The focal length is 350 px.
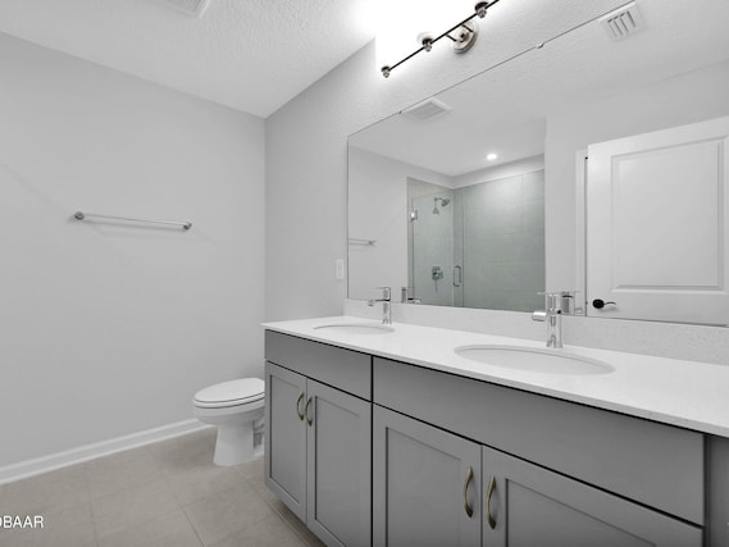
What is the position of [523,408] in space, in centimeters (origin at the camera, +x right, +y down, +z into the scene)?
(35, 30, 79)

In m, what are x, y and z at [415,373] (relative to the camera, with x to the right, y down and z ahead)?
(0.15, 0.29, 1.02)

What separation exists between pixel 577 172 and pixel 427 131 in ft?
2.30

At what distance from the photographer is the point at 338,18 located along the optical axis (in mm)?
1715

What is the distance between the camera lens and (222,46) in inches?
75.2

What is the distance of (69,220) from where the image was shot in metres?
1.96

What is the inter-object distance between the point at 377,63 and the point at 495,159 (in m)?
0.90

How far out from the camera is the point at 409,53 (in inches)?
64.6

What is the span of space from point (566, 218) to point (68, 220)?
2535 mm

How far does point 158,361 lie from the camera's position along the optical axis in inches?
89.7

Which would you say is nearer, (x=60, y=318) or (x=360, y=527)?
(x=360, y=527)

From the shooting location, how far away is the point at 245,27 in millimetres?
1768

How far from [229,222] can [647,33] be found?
2458 millimetres

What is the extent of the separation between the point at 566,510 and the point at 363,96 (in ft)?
6.44

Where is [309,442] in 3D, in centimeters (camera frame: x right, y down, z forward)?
(-22, 67, 137)

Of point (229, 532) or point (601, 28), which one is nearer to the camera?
point (601, 28)

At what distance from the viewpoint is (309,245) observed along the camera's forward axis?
2.33m

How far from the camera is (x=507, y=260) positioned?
135 centimetres

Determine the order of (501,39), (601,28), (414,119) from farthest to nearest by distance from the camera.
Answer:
(414,119) > (501,39) > (601,28)

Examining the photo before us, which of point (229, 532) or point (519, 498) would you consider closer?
point (519, 498)

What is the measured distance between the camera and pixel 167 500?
1.65m

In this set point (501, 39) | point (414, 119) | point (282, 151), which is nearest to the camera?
point (501, 39)

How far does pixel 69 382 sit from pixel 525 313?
8.08 ft
